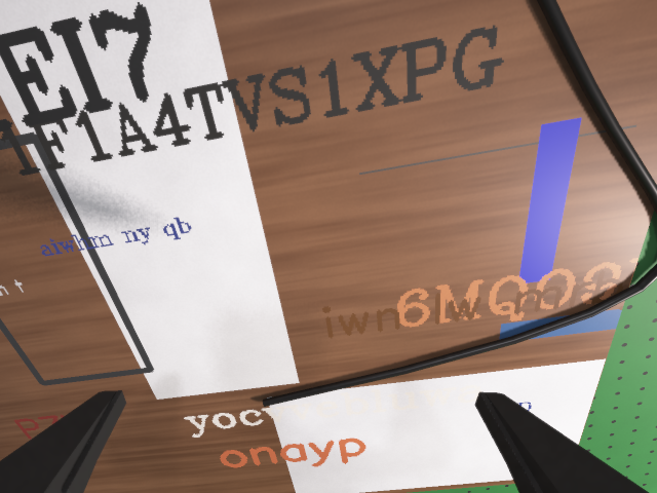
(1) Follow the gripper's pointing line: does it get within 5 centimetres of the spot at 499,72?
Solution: no
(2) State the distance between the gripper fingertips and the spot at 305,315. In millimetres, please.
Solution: 55 millimetres
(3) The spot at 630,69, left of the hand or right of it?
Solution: right
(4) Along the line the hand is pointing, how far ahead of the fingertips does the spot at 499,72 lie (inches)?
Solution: 2.2 inches
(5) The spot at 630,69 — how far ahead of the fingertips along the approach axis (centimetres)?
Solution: 5.5 centimetres
